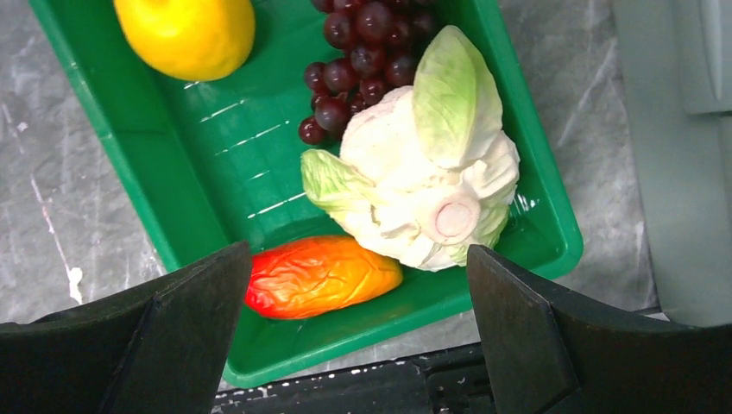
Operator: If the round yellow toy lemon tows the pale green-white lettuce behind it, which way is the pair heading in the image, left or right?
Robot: Left.
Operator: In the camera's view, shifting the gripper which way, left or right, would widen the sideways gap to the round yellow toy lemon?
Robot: Right.
